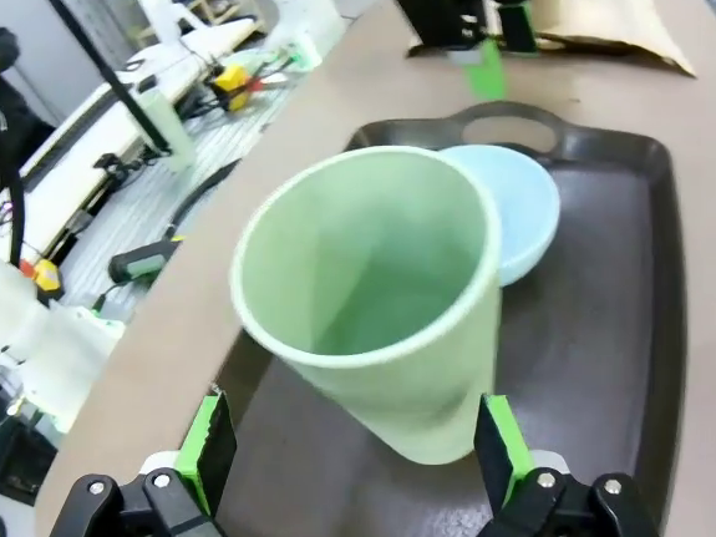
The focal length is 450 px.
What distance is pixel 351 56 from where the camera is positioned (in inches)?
23.37

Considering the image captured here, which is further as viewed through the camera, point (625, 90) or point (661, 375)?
point (625, 90)

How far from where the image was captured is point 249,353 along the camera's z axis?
0.310 m

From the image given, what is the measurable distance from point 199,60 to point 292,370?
1.047 metres

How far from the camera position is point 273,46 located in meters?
0.909

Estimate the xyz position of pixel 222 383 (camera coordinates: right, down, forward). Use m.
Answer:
(-0.093, 0.079, 0.294)

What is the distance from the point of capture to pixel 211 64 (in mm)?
1059

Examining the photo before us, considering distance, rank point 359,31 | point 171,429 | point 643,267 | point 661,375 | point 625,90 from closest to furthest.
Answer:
point 661,375
point 643,267
point 171,429
point 625,90
point 359,31

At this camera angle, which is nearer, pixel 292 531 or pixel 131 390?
pixel 292 531

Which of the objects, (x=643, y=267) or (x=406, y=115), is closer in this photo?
(x=643, y=267)

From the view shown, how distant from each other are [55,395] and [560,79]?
0.708 m

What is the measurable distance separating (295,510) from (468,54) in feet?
0.912

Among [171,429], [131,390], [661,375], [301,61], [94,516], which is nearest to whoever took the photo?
[94,516]

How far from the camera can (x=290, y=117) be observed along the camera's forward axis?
1.751 ft

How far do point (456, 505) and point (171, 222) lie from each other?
664mm

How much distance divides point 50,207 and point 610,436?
1.074 m

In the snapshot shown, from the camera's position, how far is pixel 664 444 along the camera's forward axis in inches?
7.40

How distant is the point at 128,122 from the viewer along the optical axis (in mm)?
958

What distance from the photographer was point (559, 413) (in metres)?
0.234

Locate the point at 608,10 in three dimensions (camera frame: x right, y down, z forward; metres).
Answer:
(0.350, -0.360, 0.490)

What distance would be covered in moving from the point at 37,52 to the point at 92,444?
9.858 feet

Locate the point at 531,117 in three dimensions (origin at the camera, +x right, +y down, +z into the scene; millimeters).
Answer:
(150, -130, 357)

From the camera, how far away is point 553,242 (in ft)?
1.007
